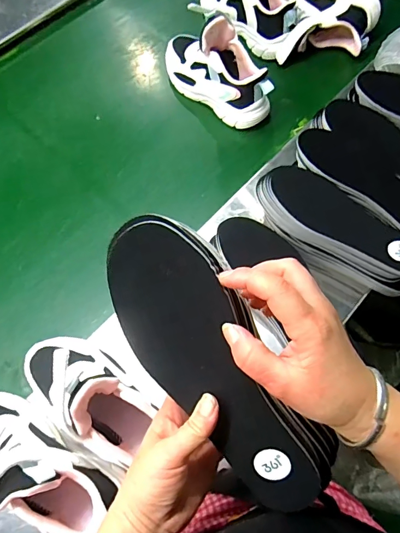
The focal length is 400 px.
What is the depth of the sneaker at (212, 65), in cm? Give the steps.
Edges: (179, 34), (253, 127)
Real size across the line of sight ≈ 20.1 cm
Size in pixels = √((253 − 179)² + (127 − 34)²) = 119 px
Depth = focal length × real size / size in pixels = 400 × 20.1 / 119 = 67.6 cm
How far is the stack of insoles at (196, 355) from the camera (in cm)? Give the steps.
Edges: (123, 224), (308, 507)
Real size across the line of sight ≈ 25.6 cm
Size in pixels = √((308 − 123)² + (507 − 224)²) = 338 px
Depth = focal length × real size / size in pixels = 400 × 25.6 / 338 = 30.3 cm
